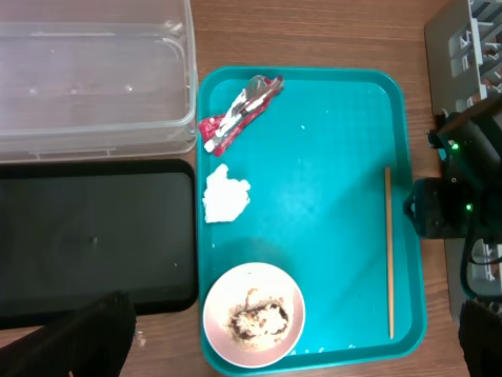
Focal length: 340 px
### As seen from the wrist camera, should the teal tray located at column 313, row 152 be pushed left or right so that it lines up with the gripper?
Left.

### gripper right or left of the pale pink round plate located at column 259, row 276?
Right.

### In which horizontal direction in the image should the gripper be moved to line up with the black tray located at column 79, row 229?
Left.

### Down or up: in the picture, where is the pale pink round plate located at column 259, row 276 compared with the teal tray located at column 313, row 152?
Down.

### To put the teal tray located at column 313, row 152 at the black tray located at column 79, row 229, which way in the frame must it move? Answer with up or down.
Down.

